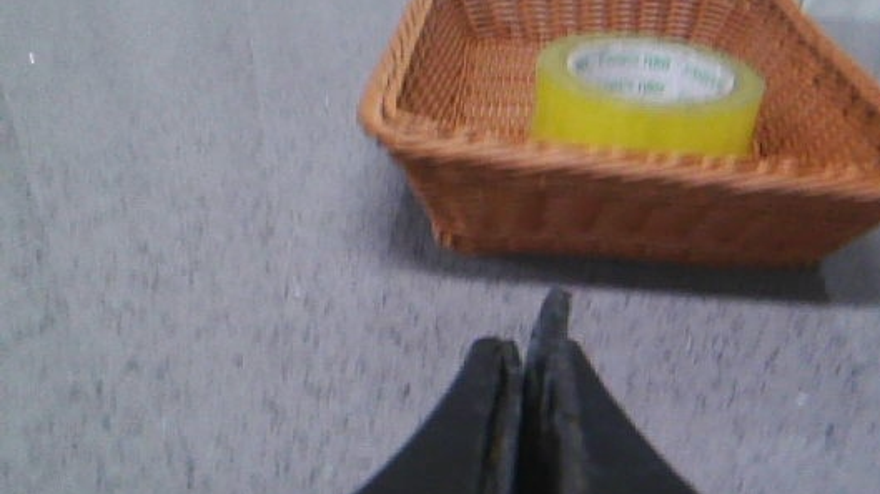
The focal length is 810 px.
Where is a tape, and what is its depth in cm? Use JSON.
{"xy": [611, 74], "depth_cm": 43.0}
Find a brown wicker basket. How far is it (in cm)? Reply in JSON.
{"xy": [608, 212], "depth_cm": 32.0}
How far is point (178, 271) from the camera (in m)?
0.322
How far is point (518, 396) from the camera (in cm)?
11.3
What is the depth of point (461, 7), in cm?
56.0
